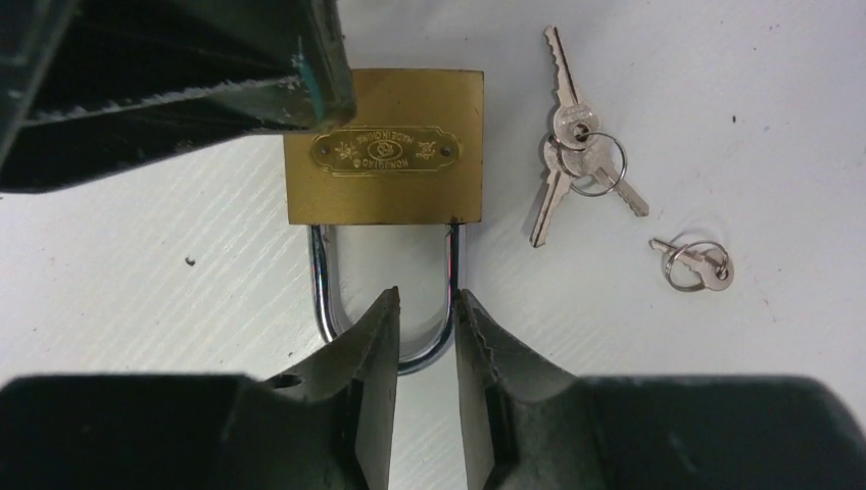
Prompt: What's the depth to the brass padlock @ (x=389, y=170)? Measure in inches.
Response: The depth is 5.6 inches.

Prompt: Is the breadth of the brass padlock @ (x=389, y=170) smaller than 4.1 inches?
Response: Yes

